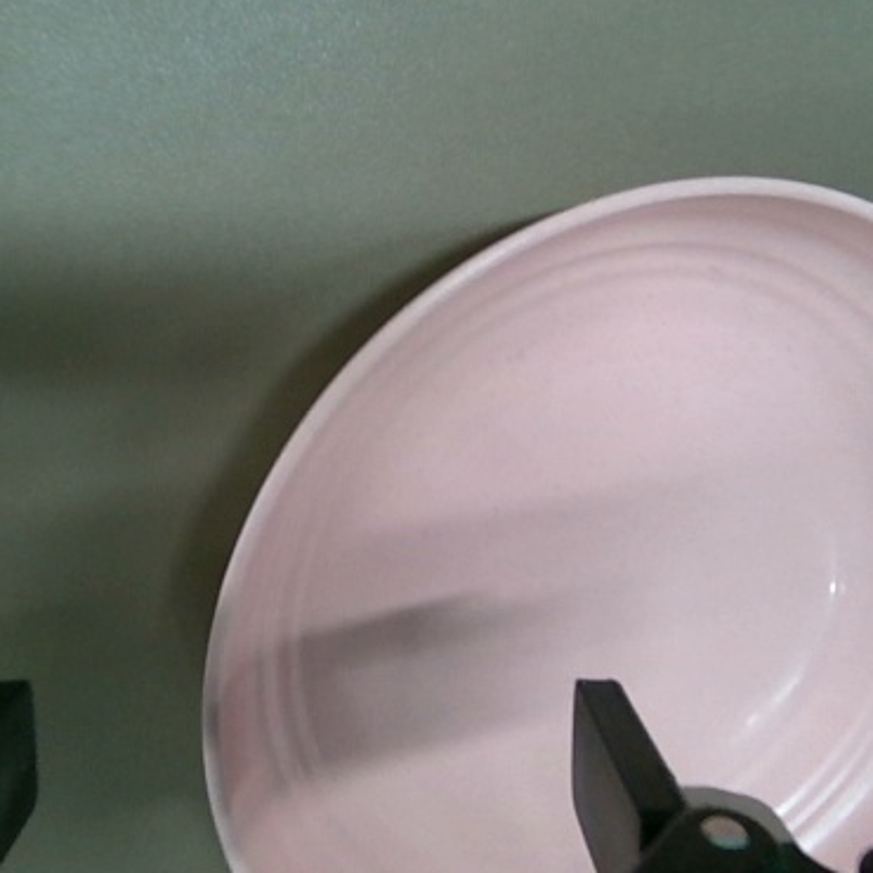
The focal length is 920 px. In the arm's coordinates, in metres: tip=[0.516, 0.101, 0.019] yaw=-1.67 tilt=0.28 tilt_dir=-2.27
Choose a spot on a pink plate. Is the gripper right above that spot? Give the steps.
Pink plate: pixel (716, 444)
Going straight down, the gripper lands at: (290, 648)
Gap right in the picture ≈ 0.099 m
Gap up in the picture ≈ 0.030 m
Picture right, in the arm's axes = (cos(yaw), sin(yaw)) = (cos(-1.67), sin(-1.67)) = (-0.099, -0.995)
Picture up, in the arm's axes = (-sin(yaw), cos(yaw)) = (0.995, -0.099)
Move = gap right · picture right + gap up · picture up = 0.099 · (-0.099, -0.995) + 0.030 · (0.995, -0.099) = (0.020, -0.101) m
Goal = tip + move = (0.516, 0.101) + (0.020, -0.101) = (0.536, 0.000) m
Length of the move = √(0.020² + (-0.101)²) = 0.103 m
Lined up (within 0.02 m)? 0.103 ≥ 0.02, so no
